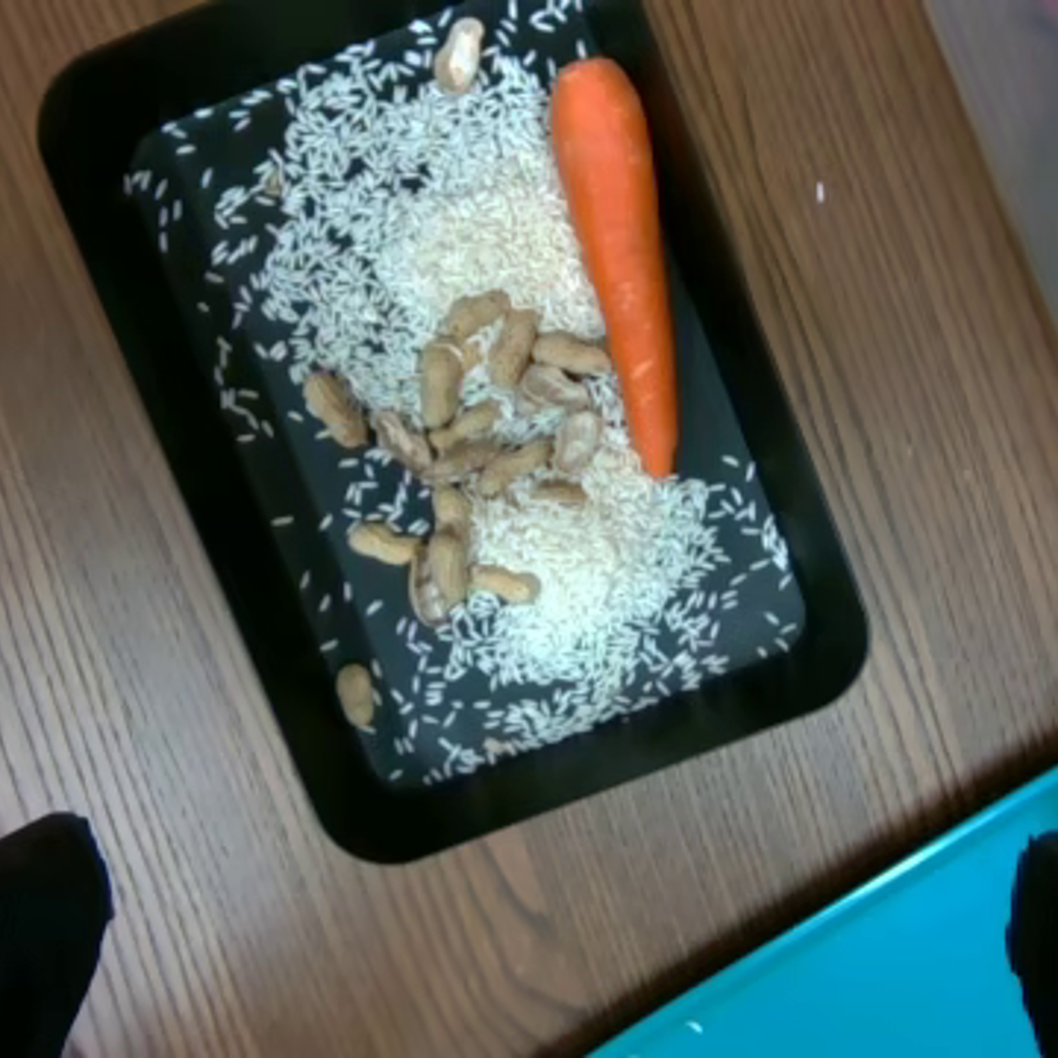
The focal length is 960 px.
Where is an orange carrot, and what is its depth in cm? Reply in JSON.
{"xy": [601, 133], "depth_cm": 29.4}
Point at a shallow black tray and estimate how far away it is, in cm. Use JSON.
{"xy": [195, 60], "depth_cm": 30.4}
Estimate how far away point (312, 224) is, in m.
0.326
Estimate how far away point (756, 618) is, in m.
0.337
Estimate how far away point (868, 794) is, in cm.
34.4
